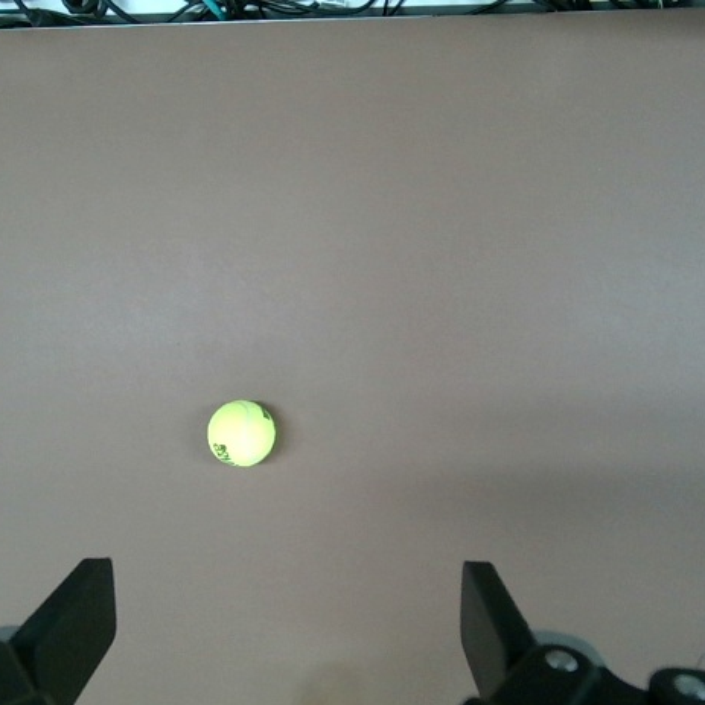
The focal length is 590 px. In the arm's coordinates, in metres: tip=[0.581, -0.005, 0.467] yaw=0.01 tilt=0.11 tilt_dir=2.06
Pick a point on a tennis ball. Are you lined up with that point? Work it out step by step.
Tennis ball: at (239, 427)
Spot straight below the gripper: (339, 432)
Offset right in the image ≈ -0.096 m
Offset up in the image ≈ 0.013 m
Image right, in the arm's axes = (cos(yaw), sin(yaw)) = (cos(0.01), sin(0.01)) = (1.000, 0.010)
Image up, in the arm's axes = (-sin(yaw), cos(yaw)) = (-0.010, 1.000)
Move = offset right × image right + offset up × image up = -0.096 × (1.000, 0.010) + 0.013 × (-0.010, 1.000) = (-0.096, 0.012) m
New position = tip + move = (0.581, -0.005) + (-0.096, 0.012) = (0.485, 0.007) m
Length of the move = √((-0.096)² + 0.012²) = 0.097 m
Lined up (within 0.02 m)? 0.097 ≥ 0.02, so no
